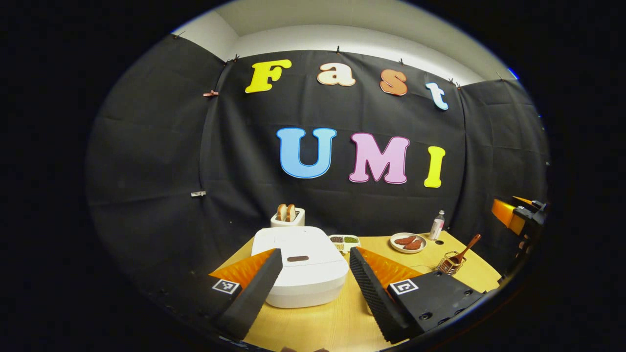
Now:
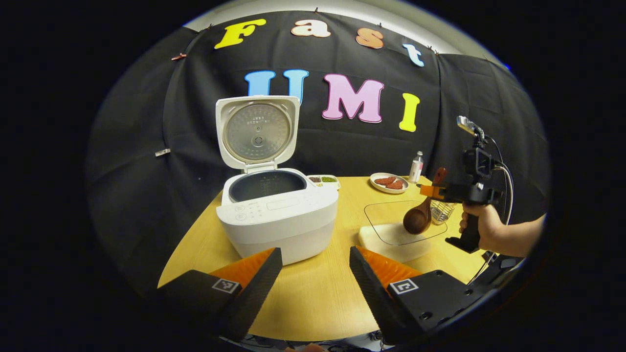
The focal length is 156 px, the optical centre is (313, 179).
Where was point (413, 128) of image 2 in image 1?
[437, 184]
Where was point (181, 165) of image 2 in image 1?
[215, 209]
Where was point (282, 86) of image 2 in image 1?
[312, 148]
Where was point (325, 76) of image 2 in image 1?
[353, 136]
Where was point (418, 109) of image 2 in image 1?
[444, 162]
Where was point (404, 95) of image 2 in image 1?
[429, 149]
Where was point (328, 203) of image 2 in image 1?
[337, 279]
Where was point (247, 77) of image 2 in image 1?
[279, 133]
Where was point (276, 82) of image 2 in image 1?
[306, 143]
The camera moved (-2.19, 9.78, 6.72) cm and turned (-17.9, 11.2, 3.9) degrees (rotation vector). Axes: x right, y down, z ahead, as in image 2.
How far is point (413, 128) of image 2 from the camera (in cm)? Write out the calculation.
Match in image 1: (437, 184)
Lens distortion: too large to triangulate
Depth by eye ≈ 83.2 cm
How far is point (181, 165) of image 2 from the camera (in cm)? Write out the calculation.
Match in image 1: (215, 209)
Lens distortion: too large to triangulate
Depth by eye ≈ 66.5 cm
